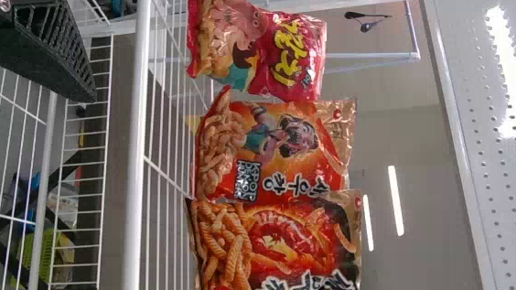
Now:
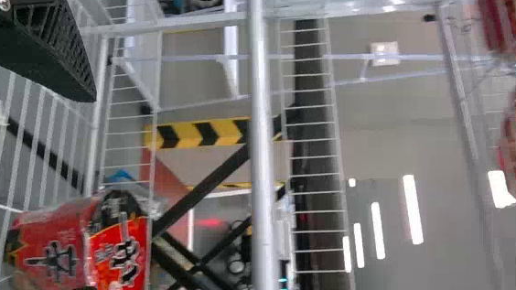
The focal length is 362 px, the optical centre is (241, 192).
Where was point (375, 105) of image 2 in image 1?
[358, 99]
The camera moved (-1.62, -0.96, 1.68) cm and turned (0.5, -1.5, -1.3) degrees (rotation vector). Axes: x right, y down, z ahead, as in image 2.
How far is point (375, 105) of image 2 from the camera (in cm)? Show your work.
In image 1: (358, 99)
Lens distortion: small
Corrected for the turn = (358, 99) rotated by (-0.5, 1.5, 1.3) degrees = (370, 104)
Shift in x = 370 - 375 = -5 px, too small to triangulate
Depth by eye ≈ 160.0 cm
